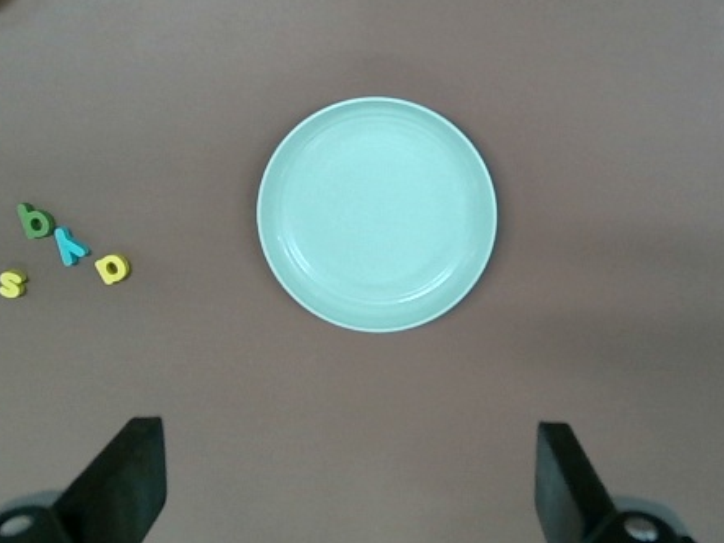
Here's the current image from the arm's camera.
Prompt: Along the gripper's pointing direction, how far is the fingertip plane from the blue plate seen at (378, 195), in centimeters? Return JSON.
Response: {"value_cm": 38.3}

